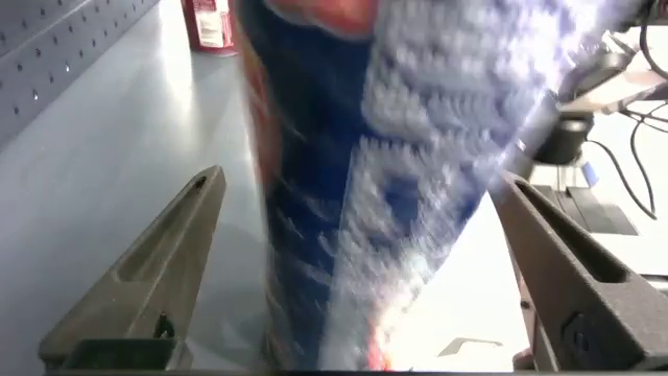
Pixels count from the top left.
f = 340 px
Q: Quick one: depth of the spot at pixel (21, 160)? Report lengths in mm.
A: Maybe 259 mm.
Q: For this image, determine the depth of the spot at pixel (53, 272). Report lengths in mm.
A: Somewhere near 204 mm.
Q: The spot at pixel (52, 63): less than 600 mm from camera?
A: yep
Q: Let me know the depth of the spot at pixel (207, 296). Report lengths in mm.
A: 207 mm.
Q: The spot at pixel (312, 356) — depth? Report lengths in mm.
A: About 122 mm.
Q: Please identify which of the spot at pixel (343, 280) and the spot at pixel (182, 169) is nearest the camera.
A: The spot at pixel (343, 280) is the nearer one.
Q: How long would a straight line from the spot at pixel (207, 296) to the spot at pixel (21, 160) be? Report lengths in mm.
A: 193 mm
